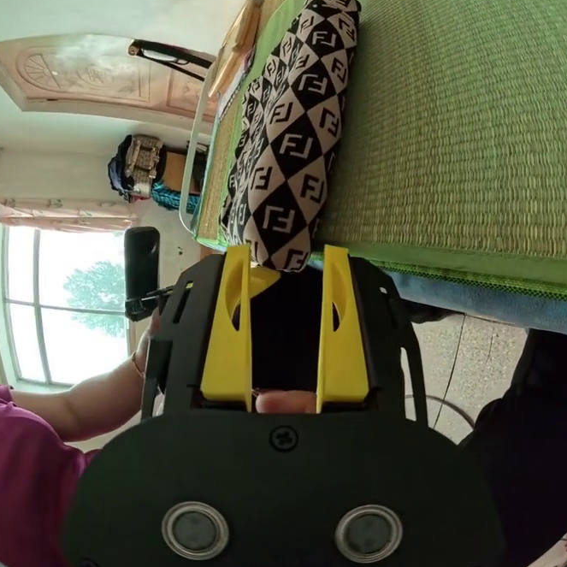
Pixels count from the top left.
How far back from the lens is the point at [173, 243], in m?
Approximately 3.420 metres.
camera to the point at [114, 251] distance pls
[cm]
317.3 centimetres or so.
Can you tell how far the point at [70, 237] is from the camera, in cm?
Looks like 277.6 centimetres.
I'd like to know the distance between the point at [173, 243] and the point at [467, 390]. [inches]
approx 147.5 inches
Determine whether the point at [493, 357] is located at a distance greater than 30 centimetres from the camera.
Yep
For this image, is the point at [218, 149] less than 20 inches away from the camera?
Nope
